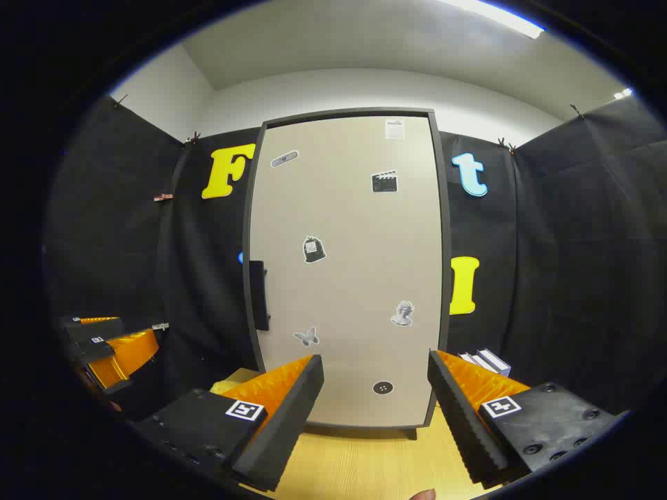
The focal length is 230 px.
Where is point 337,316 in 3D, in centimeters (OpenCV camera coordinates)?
(0.4, 13.4, 38.3)

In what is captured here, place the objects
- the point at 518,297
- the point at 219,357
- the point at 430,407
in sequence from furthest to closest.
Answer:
1. the point at 219,357
2. the point at 518,297
3. the point at 430,407

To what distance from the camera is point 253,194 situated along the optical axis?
16.75 inches

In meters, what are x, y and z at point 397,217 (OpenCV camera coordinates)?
(0.108, -0.064, 0.363)

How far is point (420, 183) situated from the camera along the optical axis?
0.35 meters

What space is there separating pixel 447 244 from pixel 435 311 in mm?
132

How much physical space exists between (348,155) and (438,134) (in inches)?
7.30

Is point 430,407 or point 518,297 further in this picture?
point 518,297

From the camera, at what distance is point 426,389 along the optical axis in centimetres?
33.9

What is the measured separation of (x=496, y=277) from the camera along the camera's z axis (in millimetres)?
888

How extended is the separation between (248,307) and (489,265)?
41.76 inches

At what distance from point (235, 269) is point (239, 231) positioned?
18.2 centimetres

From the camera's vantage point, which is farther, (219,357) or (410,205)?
(219,357)

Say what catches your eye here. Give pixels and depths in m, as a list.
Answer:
- cabinet door [349,271]: 0.380 m
- dark handle [259,296]: 0.402 m

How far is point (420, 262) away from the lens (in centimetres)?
35.1

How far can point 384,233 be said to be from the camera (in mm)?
368

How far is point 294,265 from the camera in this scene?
1.314ft

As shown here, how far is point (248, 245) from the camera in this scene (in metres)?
0.42
